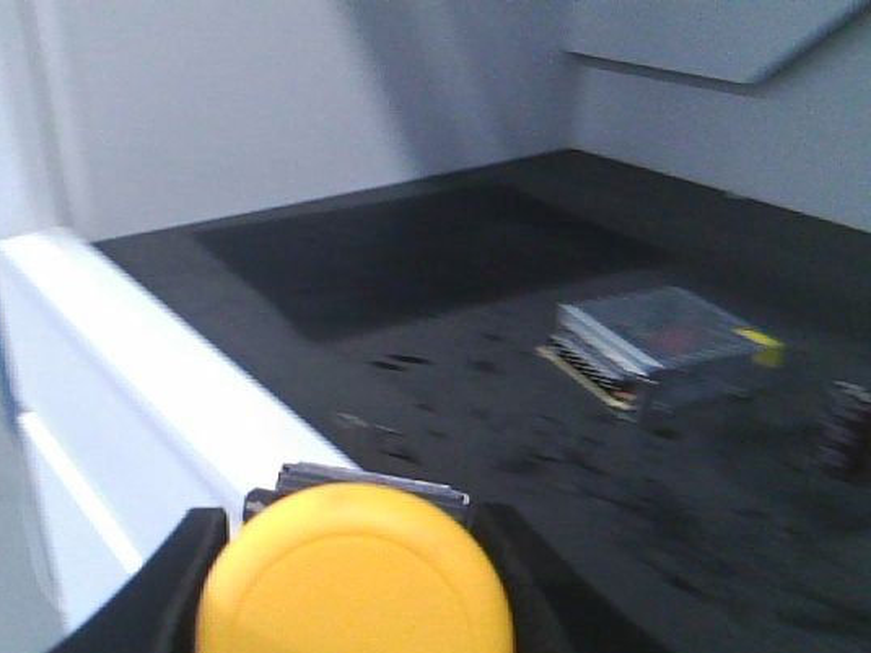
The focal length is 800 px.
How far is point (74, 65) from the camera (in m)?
0.717
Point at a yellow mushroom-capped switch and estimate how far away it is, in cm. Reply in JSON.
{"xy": [355, 622], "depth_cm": 9.6}
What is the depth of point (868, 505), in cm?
46.2
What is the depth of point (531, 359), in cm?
61.2
